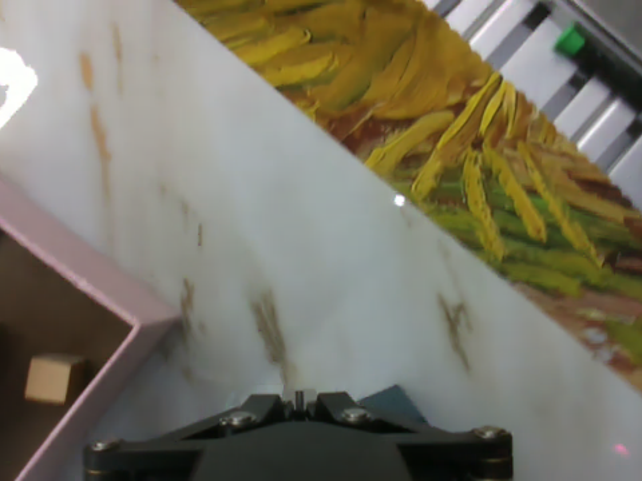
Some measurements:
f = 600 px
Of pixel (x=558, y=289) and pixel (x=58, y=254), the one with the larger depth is pixel (x=558, y=289).
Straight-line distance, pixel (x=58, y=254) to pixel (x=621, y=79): 0.293m.
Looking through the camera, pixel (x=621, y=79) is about 0.324m away.
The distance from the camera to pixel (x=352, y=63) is 0.320m.
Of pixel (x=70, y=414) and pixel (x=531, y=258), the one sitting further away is pixel (x=531, y=258).
